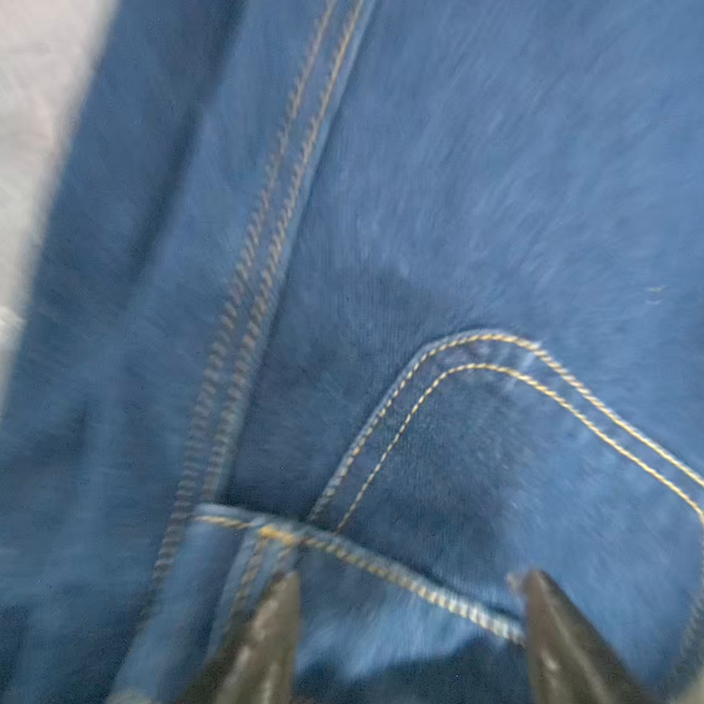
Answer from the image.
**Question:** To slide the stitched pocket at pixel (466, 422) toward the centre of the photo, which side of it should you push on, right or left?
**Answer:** right

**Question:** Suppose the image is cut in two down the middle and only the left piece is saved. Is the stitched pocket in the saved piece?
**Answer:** no

